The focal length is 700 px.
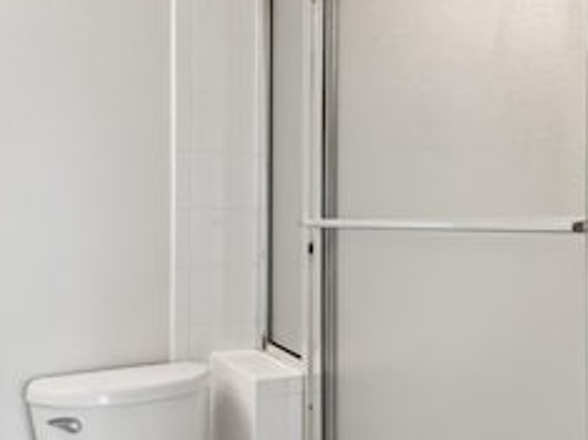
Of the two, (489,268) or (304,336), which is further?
(304,336)

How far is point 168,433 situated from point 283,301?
47 centimetres

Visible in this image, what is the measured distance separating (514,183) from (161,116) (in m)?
0.85

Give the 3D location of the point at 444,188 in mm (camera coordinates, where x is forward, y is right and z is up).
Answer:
(1398, 282, 60)

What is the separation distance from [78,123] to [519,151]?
0.95 meters

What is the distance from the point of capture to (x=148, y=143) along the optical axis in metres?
1.68

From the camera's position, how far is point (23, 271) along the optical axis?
4.95 feet

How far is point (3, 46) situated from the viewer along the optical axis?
1.48 meters

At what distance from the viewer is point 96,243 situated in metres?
1.61

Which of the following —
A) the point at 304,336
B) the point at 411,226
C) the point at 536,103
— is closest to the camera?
the point at 536,103

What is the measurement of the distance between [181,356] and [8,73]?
31.2 inches

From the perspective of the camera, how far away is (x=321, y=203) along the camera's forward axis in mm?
1696

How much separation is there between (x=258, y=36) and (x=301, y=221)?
1.71 feet

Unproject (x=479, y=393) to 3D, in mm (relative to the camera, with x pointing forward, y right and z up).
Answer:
(1364, 340, -329)

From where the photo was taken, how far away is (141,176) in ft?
5.48

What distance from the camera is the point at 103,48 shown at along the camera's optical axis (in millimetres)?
1617

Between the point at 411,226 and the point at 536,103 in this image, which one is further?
the point at 411,226

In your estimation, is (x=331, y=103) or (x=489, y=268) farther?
(x=331, y=103)

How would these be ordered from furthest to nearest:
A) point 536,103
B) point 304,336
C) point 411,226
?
point 304,336, point 411,226, point 536,103

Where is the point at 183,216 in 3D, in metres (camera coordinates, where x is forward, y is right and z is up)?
(1.73, -0.29, 0.01)

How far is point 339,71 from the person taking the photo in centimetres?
166

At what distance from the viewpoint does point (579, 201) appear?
1162 millimetres

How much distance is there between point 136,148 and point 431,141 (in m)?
0.70
